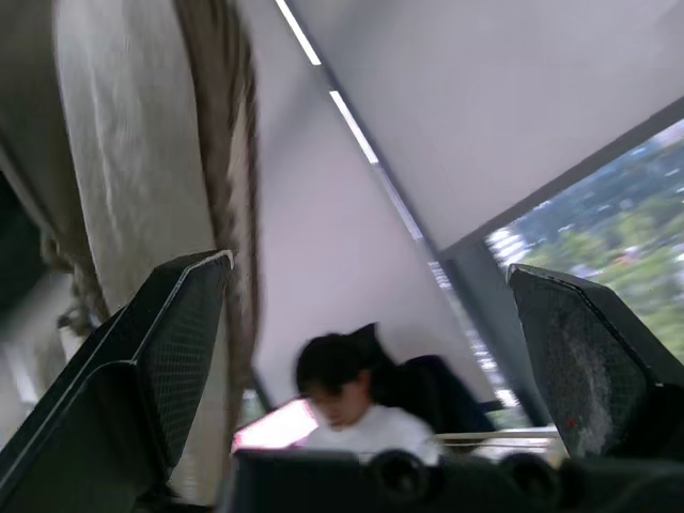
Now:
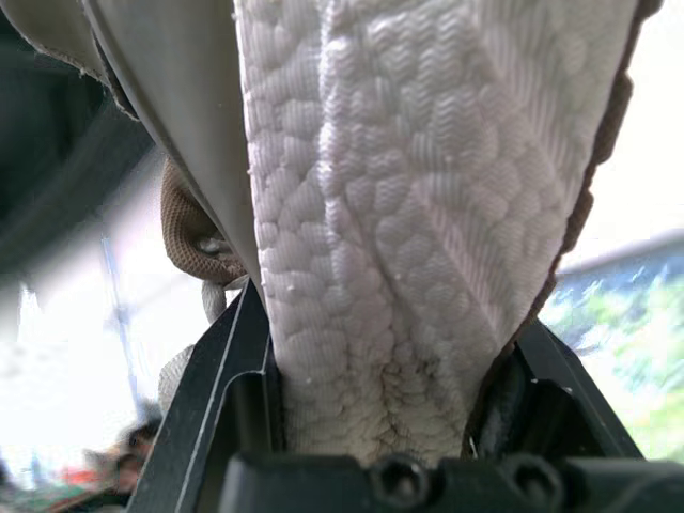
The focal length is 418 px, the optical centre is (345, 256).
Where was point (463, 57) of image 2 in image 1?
out of view
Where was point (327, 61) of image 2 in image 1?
out of view
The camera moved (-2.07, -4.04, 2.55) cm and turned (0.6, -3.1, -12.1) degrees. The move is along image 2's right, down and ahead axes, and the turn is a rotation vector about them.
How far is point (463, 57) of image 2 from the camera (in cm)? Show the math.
Match in image 1: out of view, so can't triangulate
Depth by eye ≈ 6.2 cm
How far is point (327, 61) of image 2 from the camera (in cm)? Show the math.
Match in image 1: out of view, so can't triangulate
Depth by eye ≈ 6.5 cm
